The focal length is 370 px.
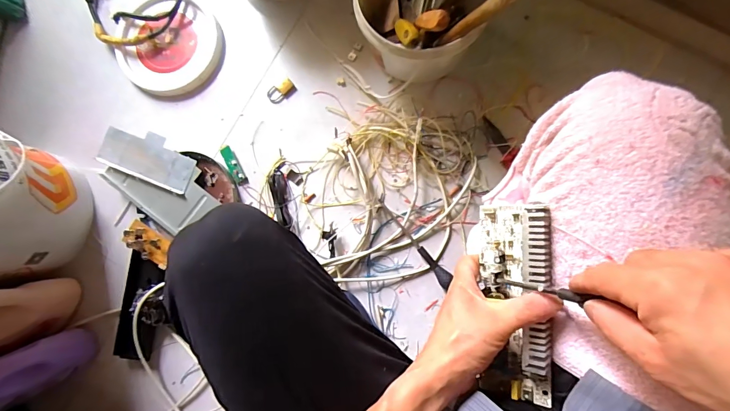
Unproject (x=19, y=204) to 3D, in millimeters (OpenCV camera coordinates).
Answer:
(-579, -2, 627)

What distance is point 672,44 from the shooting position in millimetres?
718

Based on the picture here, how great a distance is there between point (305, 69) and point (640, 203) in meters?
0.654

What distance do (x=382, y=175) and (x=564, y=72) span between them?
0.425 metres

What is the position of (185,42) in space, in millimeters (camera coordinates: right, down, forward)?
(-383, -349, 800)

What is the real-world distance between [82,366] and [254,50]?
77.2cm

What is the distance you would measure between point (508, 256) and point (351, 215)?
0.406 metres

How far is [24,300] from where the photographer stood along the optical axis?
69.3 cm

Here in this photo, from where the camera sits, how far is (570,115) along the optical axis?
344mm

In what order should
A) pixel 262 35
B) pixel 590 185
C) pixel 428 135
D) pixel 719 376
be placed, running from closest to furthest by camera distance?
pixel 719 376, pixel 590 185, pixel 428 135, pixel 262 35

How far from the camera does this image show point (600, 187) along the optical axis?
313 mm

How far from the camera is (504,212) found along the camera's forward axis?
1.277 feet

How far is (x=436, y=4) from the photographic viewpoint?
2.072ft

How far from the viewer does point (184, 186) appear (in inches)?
30.00

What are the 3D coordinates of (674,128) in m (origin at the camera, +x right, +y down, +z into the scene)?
(0.243, -0.060, 0.294)

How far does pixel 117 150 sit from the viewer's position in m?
0.757

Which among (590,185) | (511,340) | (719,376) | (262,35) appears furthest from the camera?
(262,35)

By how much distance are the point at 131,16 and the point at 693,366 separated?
104.2 cm

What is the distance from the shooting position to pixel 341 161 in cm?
75.5

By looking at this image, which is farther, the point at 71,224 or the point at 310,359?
the point at 71,224

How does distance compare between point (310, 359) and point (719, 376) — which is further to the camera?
point (310, 359)

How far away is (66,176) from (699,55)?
1250 mm

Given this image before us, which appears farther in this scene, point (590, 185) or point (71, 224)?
point (71, 224)
